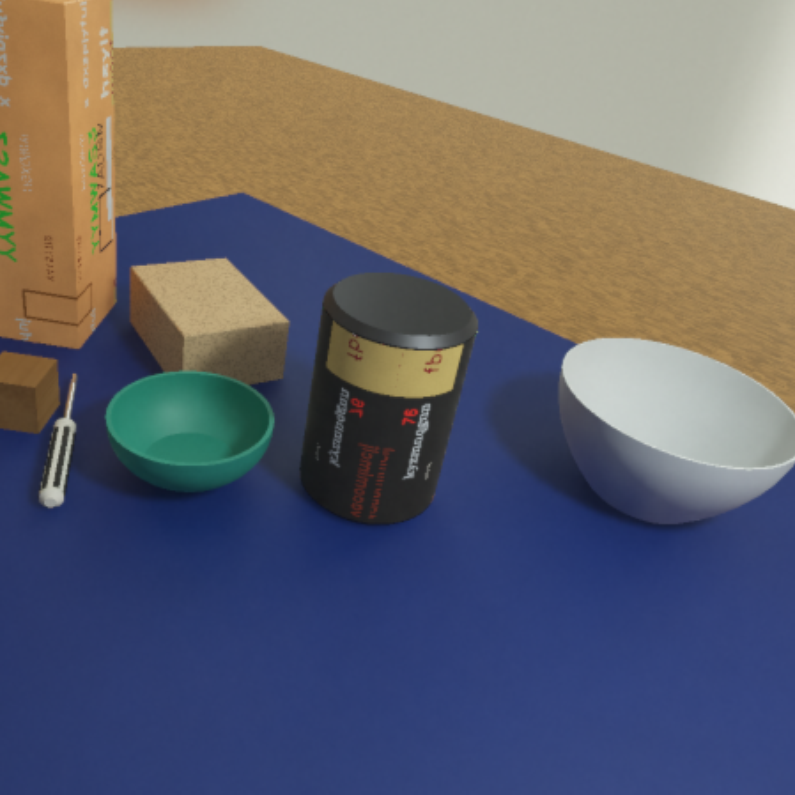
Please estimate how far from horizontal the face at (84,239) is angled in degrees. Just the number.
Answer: 90
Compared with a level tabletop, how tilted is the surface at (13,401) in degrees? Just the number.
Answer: 90
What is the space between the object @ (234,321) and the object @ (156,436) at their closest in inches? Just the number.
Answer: 1.0
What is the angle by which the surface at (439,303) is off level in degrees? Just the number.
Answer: 0
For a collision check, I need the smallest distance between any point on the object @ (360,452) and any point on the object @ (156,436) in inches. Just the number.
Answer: 0.6
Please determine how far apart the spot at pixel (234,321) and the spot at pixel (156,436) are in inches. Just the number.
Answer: 3.5
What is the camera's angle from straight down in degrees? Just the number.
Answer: 58
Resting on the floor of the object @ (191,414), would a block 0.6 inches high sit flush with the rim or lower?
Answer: Yes
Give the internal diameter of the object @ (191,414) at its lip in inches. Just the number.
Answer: 3.1
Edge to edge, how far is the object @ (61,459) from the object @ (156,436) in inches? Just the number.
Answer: 0.9
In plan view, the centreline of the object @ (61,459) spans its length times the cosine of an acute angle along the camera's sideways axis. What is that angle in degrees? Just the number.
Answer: 75
